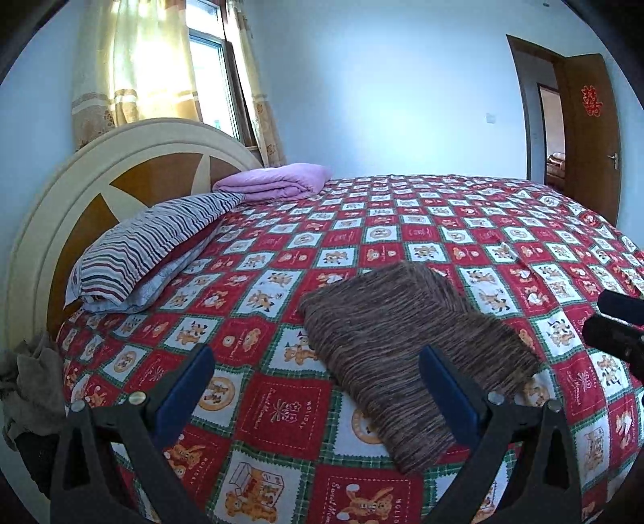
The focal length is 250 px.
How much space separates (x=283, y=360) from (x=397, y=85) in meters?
2.357

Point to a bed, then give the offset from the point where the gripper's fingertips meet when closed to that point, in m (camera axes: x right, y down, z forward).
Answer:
[403, 225], offset (0.228, -0.160, 0.465)

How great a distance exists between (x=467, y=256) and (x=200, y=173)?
1.213 meters

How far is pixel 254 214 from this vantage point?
971 mm

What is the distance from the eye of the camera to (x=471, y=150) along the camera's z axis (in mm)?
1744

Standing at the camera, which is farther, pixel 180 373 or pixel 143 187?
pixel 143 187

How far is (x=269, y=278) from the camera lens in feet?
1.570

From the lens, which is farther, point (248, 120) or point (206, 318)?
point (248, 120)

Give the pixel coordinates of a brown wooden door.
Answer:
[591,132]

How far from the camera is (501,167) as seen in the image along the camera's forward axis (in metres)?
1.718

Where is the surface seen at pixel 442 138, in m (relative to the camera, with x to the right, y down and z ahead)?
(1.165, -1.229, 1.770)

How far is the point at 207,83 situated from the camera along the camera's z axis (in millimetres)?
1191

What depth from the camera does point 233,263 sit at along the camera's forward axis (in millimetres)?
592

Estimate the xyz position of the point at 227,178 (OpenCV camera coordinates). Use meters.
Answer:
(-0.438, -0.479, 1.117)

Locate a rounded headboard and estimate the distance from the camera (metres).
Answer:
(133, 161), 0.699 metres

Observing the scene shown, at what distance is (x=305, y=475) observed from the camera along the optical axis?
6.49 inches

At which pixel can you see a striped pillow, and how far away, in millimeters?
(153, 245), 467 millimeters

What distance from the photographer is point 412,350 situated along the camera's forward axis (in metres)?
0.240

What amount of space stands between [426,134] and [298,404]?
232.7 cm

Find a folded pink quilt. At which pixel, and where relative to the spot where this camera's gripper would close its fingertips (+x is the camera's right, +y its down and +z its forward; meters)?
(277, 179), offset (-0.167, -0.463, 0.925)

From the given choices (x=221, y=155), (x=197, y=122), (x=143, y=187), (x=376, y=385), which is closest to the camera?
(x=376, y=385)

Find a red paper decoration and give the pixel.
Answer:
(590,100)

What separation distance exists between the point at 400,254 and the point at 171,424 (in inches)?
19.31
